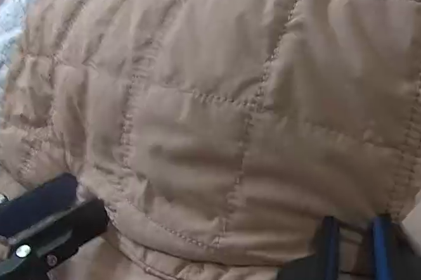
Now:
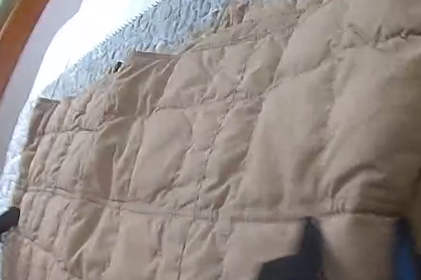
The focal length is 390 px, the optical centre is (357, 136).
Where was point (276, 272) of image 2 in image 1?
on the gripper
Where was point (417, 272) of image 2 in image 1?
on the gripper
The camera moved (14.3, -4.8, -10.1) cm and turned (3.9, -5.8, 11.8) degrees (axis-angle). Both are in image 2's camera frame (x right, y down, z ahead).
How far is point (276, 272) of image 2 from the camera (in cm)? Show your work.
In image 1: it moves with the camera, so can't triangulate
Estimated depth: about 9.0 cm
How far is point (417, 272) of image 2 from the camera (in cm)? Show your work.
In image 1: it moves with the camera, so can't triangulate
Estimated depth: about 9.0 cm
